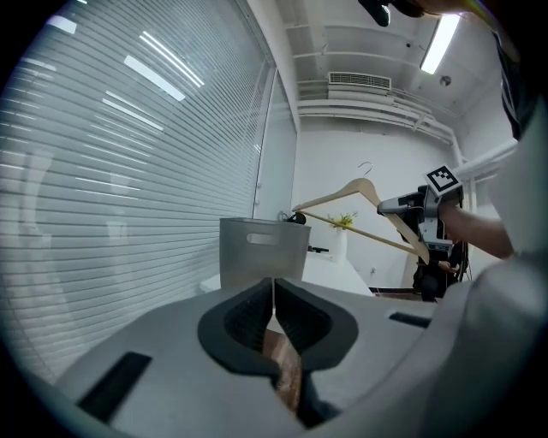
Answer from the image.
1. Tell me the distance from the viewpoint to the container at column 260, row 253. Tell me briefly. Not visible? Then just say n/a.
About 31.6 centimetres.
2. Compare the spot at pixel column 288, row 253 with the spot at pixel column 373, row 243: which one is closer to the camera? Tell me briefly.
the spot at pixel column 288, row 253
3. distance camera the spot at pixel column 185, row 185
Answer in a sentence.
That's 35.1 centimetres.
